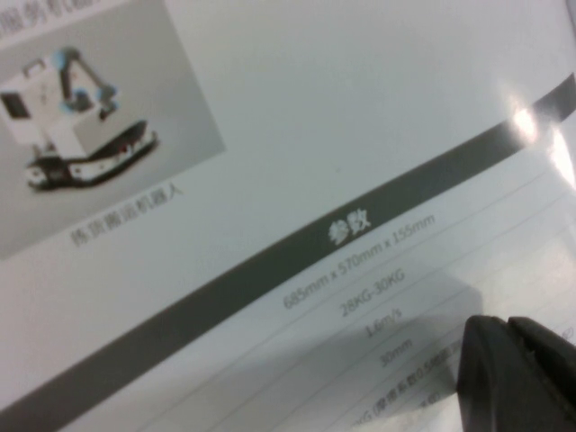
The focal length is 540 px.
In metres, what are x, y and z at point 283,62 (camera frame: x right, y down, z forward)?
(0.000, -0.028, 0.094)

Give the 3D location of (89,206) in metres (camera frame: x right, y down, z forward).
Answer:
(-0.029, -0.002, 0.081)

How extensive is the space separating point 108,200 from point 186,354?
28 millimetres

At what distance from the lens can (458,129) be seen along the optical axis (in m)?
0.116

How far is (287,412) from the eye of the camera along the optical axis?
0.327 feet

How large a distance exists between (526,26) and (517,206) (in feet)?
0.136

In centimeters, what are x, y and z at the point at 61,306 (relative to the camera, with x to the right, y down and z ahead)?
(-3.3, 1.2, 8.0)

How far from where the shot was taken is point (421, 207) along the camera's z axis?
11.2cm

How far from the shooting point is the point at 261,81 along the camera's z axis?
0.302ft

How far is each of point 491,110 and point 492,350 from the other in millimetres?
55

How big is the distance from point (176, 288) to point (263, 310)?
0.054ft

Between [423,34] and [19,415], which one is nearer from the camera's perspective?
[19,415]

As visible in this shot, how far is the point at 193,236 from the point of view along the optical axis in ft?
0.290

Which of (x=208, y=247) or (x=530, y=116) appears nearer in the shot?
(x=208, y=247)

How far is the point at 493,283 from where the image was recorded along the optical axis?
0.408 feet

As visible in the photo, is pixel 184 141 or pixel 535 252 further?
pixel 535 252

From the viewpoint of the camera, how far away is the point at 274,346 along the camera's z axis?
0.320 ft

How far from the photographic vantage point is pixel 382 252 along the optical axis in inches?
4.26

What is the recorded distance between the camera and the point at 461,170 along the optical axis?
0.117m

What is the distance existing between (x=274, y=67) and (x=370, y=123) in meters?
0.023
